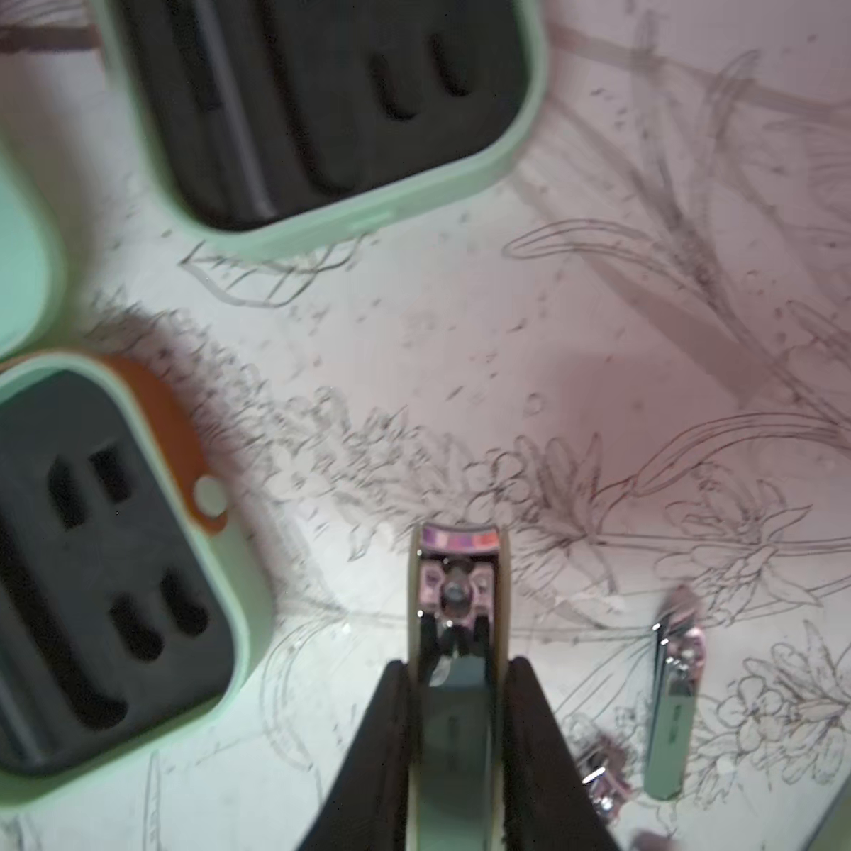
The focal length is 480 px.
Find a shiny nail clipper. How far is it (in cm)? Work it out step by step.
Location: (681, 648)
Opposite edges: (669, 798), (682, 586)
Span in the image = √((682 - 669)² + (798 - 586)²) = 212 px
Physical span ≈ 6.1 cm
Depth = focal length · physical span / span in the image = 480 · 6.1 / 212 = 13.8 cm
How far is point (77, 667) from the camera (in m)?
0.145
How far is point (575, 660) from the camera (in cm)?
14.9
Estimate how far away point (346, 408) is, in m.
0.146
